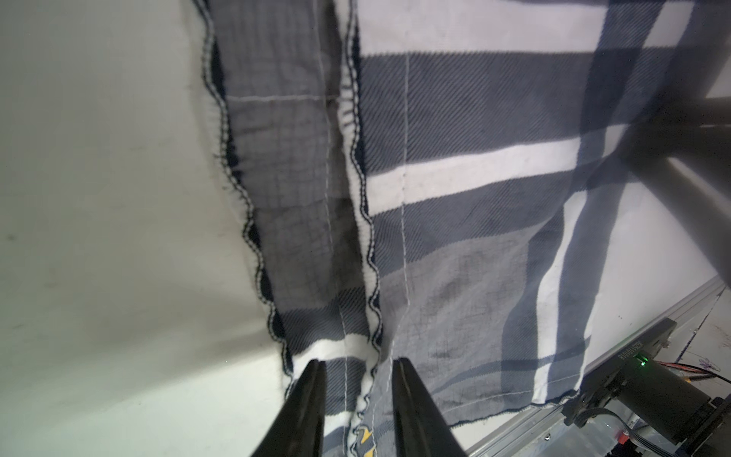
[request] How far from the camera would you say the spot at pixel (618, 316) is (cm)? A rough figure will do. Just the number.
[reply] 25
[request] From where the camera sits, does the spot at pixel (105, 409) lie nearer than the spot at pixel (648, 433)?
[reply] yes
[request] closest to cam between the spot at pixel (653, 340) and the spot at pixel (433, 35)?
[reply] spot at pixel (433, 35)
[request] What's the depth to the spot at pixel (482, 169) (cm)? A rough figure will do. Just the number.
[reply] 9
[request] How far is the spot at pixel (497, 294) from where the picture was taken (cm)? A rough figure will do. Just the number.
[reply] 13
